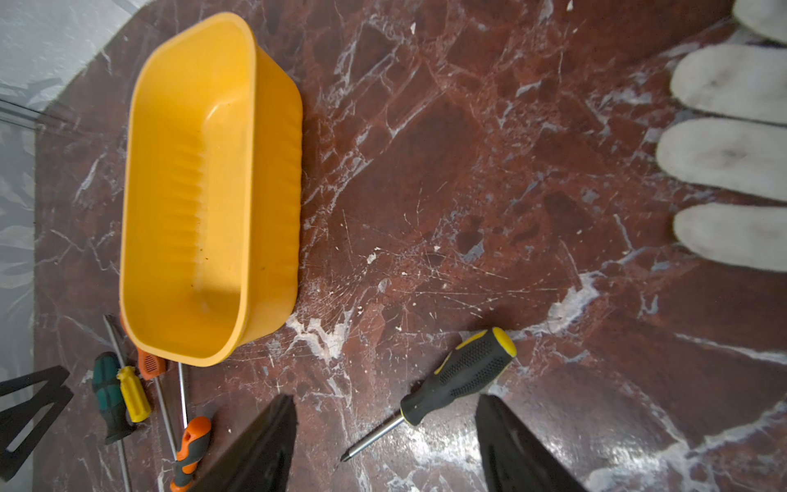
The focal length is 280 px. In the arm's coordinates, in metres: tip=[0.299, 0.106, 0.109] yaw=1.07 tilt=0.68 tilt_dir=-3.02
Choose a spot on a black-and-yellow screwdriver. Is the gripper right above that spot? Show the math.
Black-and-yellow screwdriver: pixel (460, 376)
Spot straight below the gripper: (451, 338)
Offset right in the image ≈ 0.010 m
Offset up in the image ≈ -0.015 m
Image right, in the arm's axes = (cos(yaw), sin(yaw)) = (cos(1.07), sin(1.07)) = (0.480, 0.877)
Image up, in the arm's axes = (-sin(yaw), cos(yaw)) = (-0.877, 0.480)
Move = offset right · image right + offset up · image up = 0.010 · (0.480, 0.877) + (-0.015) · (-0.877, 0.480) = (0.018, 0.002) m
Target = tip + move = (0.299, 0.106) + (0.018, 0.002) = (0.317, 0.108) m
Length of the move = √(0.018² + 0.002²) = 0.018 m
Lined up (within 0.02 m)? 0.018 < 0.02, so yes
